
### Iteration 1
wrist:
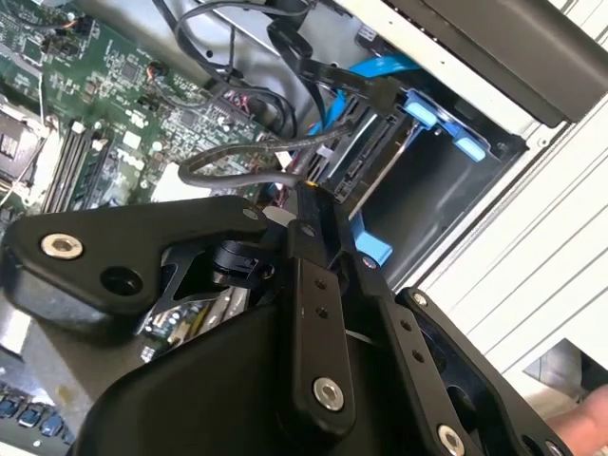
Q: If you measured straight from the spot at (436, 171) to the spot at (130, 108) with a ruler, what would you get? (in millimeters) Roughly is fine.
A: Roughly 260 millimetres.
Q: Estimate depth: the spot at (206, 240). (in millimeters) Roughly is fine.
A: Looks like 99 millimetres.
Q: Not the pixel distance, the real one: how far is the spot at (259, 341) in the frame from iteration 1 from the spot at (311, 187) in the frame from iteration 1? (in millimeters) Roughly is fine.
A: Best guess: 97 millimetres.
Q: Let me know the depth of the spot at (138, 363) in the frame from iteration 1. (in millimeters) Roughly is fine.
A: The camera is 70 millimetres from the spot at (138, 363) in the frame from iteration 1.

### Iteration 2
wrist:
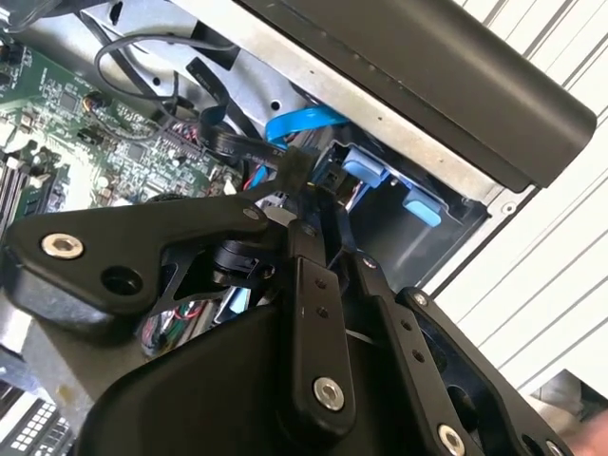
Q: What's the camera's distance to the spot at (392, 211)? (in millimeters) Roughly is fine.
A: The spot at (392, 211) sits about 239 millimetres away.
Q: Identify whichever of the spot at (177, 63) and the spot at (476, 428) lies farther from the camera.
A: Looks like the spot at (177, 63).
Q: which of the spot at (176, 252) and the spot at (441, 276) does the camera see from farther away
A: My answer is the spot at (441, 276).
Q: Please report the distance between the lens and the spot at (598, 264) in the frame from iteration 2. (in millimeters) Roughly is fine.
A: Looks like 331 millimetres.

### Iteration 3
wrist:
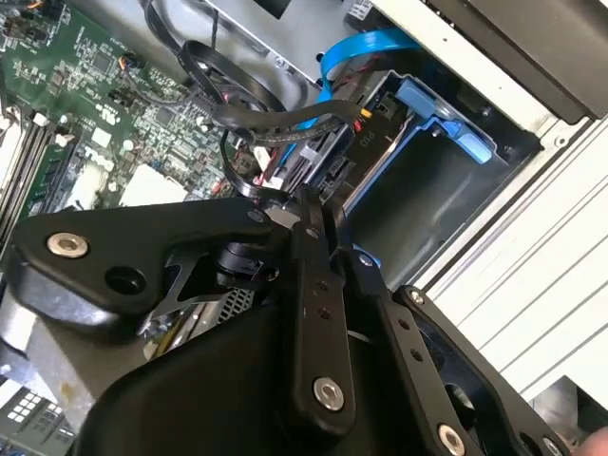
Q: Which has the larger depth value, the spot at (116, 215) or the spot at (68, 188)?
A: The spot at (68, 188), by depth.

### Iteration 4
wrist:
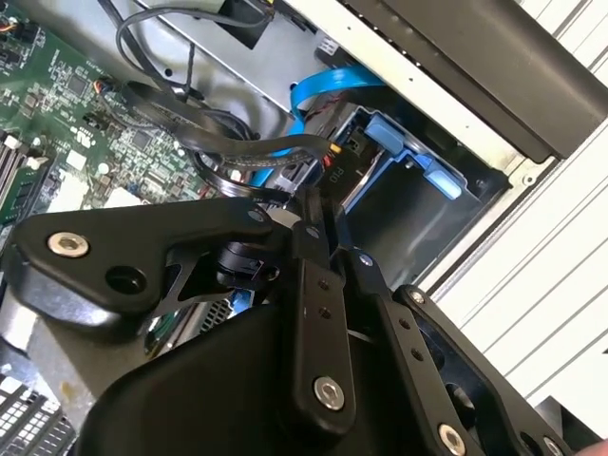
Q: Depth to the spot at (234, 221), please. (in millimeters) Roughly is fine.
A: Close to 105 millimetres.
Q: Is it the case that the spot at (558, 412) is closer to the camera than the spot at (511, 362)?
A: No
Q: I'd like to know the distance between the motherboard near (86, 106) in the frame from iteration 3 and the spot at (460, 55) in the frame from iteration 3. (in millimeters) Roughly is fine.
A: approx 286 millimetres
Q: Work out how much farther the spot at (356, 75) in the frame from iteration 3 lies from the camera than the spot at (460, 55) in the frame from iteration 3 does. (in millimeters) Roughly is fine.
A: 40 millimetres behind.
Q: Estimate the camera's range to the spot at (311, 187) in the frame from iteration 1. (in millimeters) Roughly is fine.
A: Close to 166 millimetres.
